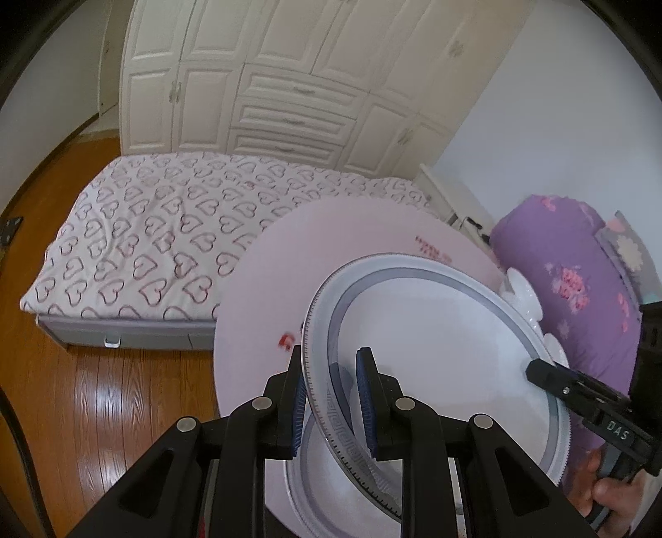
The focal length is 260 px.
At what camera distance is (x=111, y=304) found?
577 millimetres

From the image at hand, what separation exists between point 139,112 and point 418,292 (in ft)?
6.165

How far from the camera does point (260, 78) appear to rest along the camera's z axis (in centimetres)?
108.5

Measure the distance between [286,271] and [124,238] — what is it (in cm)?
77.3

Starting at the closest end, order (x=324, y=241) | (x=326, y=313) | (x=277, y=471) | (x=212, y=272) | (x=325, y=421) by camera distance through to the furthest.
1. (x=325, y=421)
2. (x=326, y=313)
3. (x=277, y=471)
4. (x=324, y=241)
5. (x=212, y=272)

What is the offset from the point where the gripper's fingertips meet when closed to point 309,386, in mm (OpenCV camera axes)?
(-8, 5, -30)

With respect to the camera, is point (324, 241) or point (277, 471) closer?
point (277, 471)

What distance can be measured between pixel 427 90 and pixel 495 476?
1.899 metres

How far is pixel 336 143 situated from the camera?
5.087 ft

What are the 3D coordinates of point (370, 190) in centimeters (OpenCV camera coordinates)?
(22.4, -53.5, 135.5)

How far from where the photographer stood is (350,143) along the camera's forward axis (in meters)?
1.565

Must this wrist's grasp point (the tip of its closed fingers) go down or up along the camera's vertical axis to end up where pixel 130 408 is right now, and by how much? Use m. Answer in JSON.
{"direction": "down", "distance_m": 0.413}

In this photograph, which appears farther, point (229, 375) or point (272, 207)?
point (272, 207)

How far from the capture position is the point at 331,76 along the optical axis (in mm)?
1143

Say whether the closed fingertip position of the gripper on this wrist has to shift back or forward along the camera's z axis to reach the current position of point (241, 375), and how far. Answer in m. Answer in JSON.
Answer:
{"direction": "forward", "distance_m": 0.120}

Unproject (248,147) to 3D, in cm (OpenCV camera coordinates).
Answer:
(-53.4, -91.8, 147.3)

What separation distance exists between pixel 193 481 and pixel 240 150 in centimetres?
181.3

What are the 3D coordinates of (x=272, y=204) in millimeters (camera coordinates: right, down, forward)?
(-241, -356, 1050)

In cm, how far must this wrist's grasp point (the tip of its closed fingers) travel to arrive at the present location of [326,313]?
2.2

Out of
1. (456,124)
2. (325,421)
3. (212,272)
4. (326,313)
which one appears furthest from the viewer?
(456,124)

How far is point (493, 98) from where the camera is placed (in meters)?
1.269

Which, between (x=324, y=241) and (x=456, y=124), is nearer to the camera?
(x=324, y=241)

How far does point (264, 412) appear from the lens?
0.243 ft

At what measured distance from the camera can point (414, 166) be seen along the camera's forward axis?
177.6 cm

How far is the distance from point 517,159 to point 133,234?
2101mm

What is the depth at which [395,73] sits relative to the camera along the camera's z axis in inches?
45.24

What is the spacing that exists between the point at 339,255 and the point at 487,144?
6.015ft
